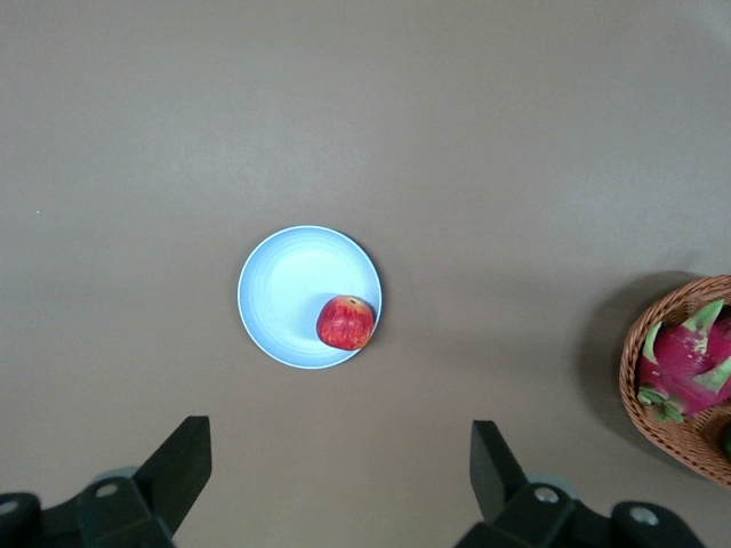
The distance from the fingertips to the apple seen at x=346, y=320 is 399 mm.
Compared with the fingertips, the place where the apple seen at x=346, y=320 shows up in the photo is higher.
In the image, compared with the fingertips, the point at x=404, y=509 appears lower.
